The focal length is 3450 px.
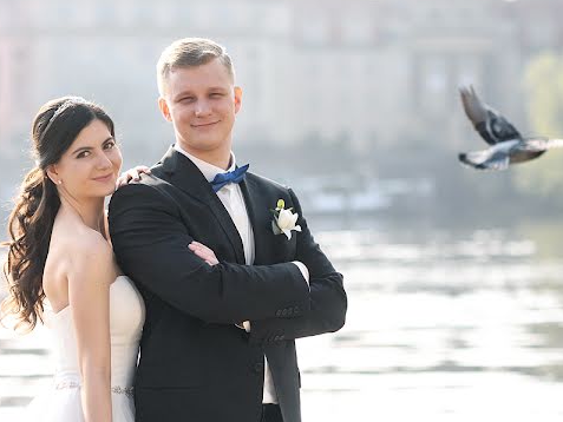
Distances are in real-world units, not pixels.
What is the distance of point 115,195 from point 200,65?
1.17 feet

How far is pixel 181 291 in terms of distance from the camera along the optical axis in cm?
764

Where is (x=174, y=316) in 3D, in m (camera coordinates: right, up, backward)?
(-0.24, -0.24, -7.84)

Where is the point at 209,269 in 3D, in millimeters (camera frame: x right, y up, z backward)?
(-160, -129, -7643)

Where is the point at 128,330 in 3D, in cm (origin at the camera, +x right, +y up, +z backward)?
(-35, -27, -789)

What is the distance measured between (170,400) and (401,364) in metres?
20.8

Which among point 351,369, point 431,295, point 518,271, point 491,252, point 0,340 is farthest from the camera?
point 491,252

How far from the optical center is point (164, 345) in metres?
7.83

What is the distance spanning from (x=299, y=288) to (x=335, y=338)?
26.0 m

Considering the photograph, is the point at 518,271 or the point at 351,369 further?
the point at 518,271

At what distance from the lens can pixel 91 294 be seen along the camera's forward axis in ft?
25.4

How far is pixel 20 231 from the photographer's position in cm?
829

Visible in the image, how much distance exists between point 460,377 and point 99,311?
62.0ft

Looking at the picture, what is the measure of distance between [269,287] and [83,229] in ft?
1.57

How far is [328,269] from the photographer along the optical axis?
8304mm

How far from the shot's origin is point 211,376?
7798mm

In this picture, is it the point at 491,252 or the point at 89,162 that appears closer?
the point at 89,162

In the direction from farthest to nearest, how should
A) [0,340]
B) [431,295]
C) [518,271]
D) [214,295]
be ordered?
[518,271] > [431,295] > [0,340] > [214,295]

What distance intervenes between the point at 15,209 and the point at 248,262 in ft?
1.99

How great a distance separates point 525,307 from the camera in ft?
134

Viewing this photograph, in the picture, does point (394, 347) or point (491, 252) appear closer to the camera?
point (394, 347)

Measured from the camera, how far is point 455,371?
90.0ft

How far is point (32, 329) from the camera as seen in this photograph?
8.60 metres
